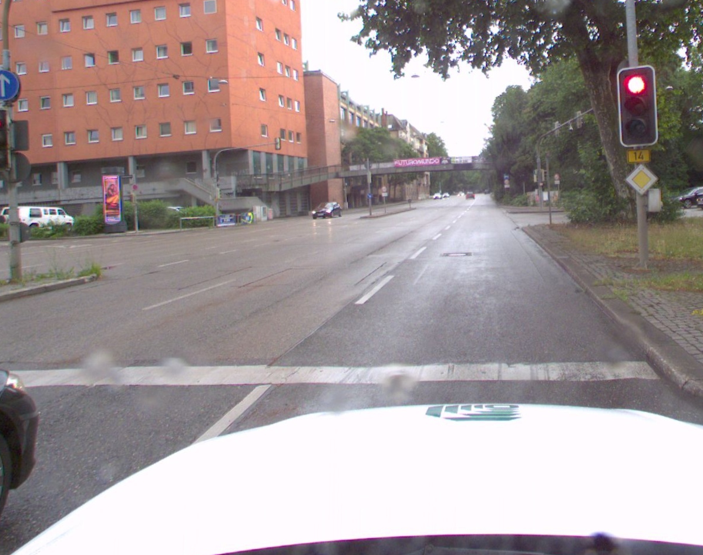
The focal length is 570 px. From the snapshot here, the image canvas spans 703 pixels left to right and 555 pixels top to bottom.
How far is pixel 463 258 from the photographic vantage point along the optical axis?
13.4m

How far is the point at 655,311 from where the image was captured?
6.00 m

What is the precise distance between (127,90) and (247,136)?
12765 millimetres

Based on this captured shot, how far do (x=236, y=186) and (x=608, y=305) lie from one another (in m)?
55.3

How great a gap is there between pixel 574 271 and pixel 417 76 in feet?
83.0

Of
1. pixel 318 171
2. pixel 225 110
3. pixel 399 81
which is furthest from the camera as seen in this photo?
pixel 318 171

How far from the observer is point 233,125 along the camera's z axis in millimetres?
58683

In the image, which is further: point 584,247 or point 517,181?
point 517,181

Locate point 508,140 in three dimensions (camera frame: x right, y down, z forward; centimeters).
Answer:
(1775, -1510, 6077)

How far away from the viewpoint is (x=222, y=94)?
58044 mm

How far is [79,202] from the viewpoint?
65.2m

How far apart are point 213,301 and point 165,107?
184 feet

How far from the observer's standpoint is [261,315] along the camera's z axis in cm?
791

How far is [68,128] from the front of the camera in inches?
2543

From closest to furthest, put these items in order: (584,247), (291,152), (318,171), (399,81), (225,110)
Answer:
1. (584,247)
2. (399,81)
3. (225,110)
4. (291,152)
5. (318,171)

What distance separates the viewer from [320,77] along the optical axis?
77.8 metres

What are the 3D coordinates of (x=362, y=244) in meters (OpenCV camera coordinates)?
(0.46, -1.13, 19.40)

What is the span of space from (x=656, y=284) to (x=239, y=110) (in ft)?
186

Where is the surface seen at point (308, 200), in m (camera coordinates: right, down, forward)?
(-5.11, -9.83, 74.72)

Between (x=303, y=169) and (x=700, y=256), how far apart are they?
64.2m

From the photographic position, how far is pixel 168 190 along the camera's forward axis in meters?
58.2

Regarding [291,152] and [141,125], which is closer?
[141,125]
